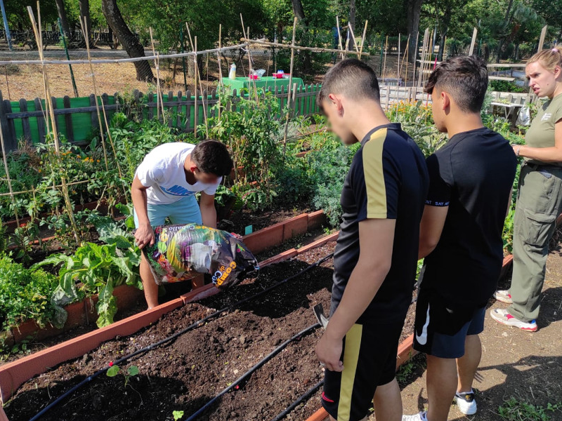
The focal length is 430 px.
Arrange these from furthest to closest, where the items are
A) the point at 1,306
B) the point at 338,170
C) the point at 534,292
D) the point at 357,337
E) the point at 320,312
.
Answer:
the point at 338,170 > the point at 534,292 > the point at 1,306 > the point at 320,312 > the point at 357,337

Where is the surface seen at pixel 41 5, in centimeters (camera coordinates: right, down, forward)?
(-1463, -1257, 2616)

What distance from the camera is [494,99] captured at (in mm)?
9539

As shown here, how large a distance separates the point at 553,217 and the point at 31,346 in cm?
382

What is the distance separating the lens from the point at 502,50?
116 feet

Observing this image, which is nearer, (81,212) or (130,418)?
(130,418)

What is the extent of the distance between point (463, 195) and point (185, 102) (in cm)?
589

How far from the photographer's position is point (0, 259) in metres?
3.23

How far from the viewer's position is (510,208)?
4.81 meters

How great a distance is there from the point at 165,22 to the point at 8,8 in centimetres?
1833

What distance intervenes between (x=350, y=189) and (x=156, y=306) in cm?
225

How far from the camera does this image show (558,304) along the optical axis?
3.88m

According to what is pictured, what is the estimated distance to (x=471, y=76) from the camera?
1773 mm

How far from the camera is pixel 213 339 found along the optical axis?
3.00 meters

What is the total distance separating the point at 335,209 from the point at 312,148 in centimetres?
194

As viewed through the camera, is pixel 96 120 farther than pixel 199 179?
Yes

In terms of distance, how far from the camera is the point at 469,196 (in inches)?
71.4

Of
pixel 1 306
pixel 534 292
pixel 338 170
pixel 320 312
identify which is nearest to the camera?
pixel 320 312

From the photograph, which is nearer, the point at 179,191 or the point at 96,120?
the point at 179,191

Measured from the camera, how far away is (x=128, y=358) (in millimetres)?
2815

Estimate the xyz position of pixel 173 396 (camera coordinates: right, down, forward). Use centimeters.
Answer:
(-64, 111, 255)

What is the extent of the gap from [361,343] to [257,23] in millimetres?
18560

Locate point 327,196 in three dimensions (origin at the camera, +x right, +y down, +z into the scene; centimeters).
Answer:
(52, -16, 487)
